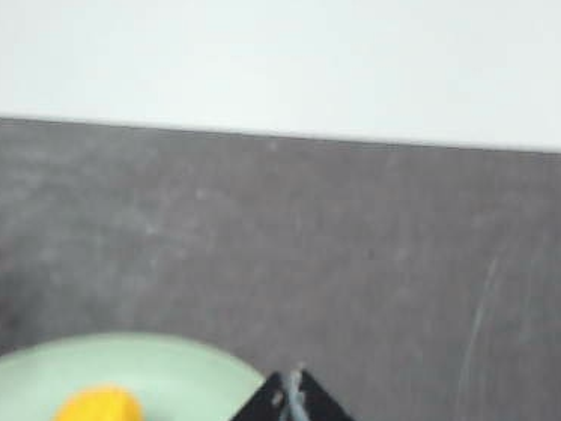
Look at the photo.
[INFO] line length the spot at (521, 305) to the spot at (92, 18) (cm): 59.0
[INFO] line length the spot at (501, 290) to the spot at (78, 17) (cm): 58.4
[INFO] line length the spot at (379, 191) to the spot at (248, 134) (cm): 22.5
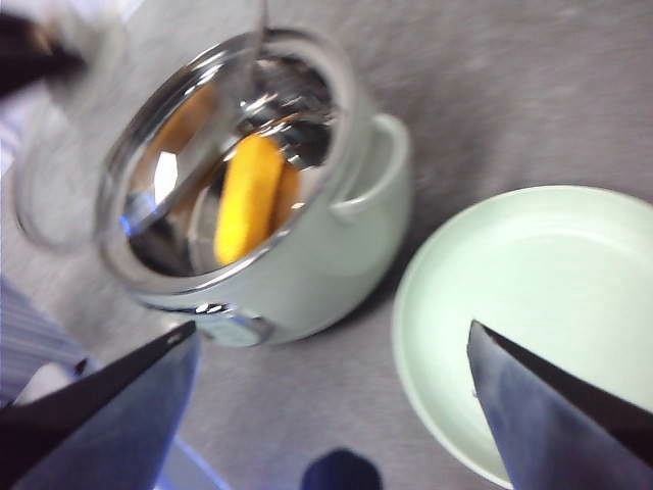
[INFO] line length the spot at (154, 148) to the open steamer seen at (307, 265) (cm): 20.8
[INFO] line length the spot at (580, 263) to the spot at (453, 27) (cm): 29.3
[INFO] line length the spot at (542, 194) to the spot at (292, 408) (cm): 25.6
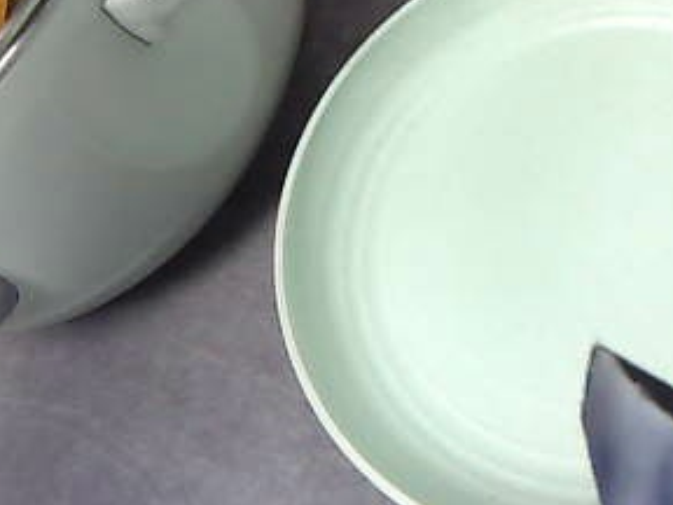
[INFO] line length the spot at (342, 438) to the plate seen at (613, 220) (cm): 10.9
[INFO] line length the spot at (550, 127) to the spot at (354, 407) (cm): 11.4
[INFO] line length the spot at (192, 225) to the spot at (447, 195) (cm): 9.2
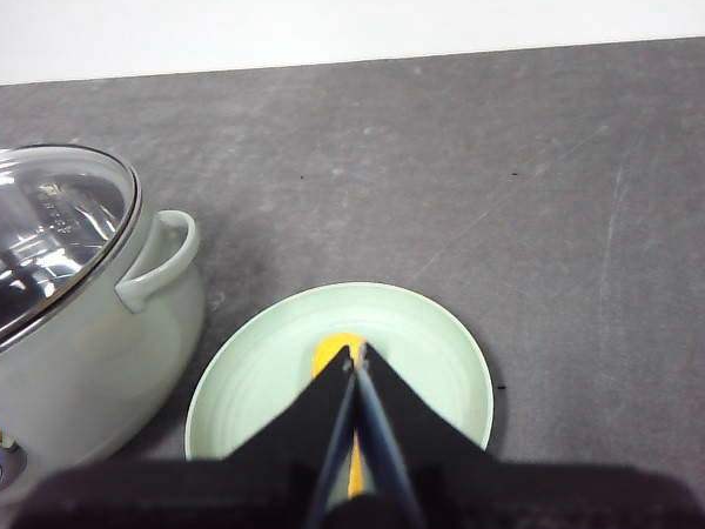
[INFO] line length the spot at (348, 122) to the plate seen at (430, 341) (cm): 35.9
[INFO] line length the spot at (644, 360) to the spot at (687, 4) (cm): 50.9
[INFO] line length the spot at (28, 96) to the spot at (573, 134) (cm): 86.9
